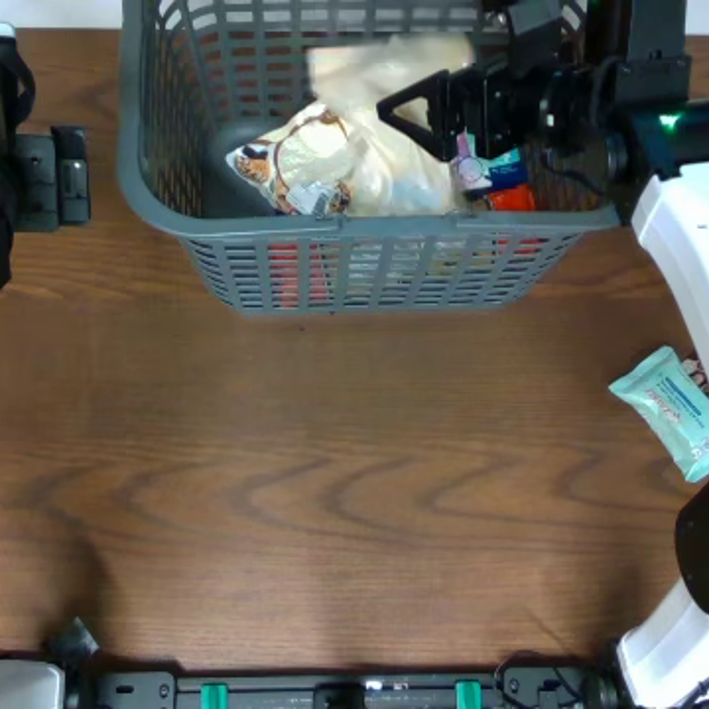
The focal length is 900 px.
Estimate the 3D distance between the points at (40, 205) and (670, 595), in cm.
49.5
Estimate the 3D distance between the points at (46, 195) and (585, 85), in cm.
38.1
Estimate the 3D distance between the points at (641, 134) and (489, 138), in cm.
15.5
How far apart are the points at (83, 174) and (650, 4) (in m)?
0.38
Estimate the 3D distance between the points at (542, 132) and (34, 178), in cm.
36.3
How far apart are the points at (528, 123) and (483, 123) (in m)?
0.03
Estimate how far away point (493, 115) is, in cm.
67.4
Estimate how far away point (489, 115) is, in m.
0.67
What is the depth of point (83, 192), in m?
0.62
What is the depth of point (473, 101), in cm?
67.2
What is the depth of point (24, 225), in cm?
60.2
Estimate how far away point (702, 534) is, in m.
0.50
